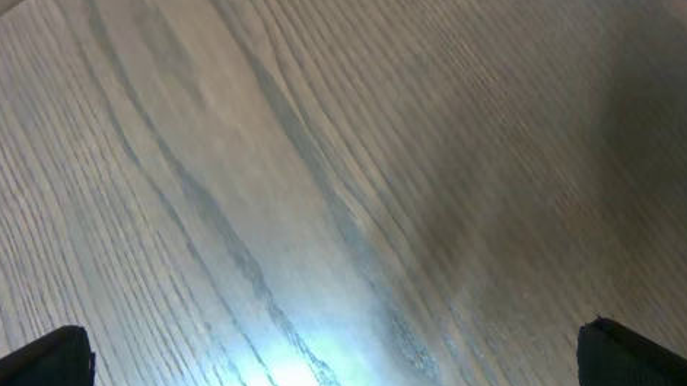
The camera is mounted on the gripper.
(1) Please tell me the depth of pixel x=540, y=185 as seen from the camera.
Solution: 22.2 cm
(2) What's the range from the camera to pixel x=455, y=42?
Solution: 24.0 cm
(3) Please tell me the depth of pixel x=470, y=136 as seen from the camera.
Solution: 23.1 cm
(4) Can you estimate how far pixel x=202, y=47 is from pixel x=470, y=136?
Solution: 15.6 cm
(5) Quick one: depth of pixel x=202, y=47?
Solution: 26.6 cm
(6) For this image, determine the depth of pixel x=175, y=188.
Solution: 25.5 cm
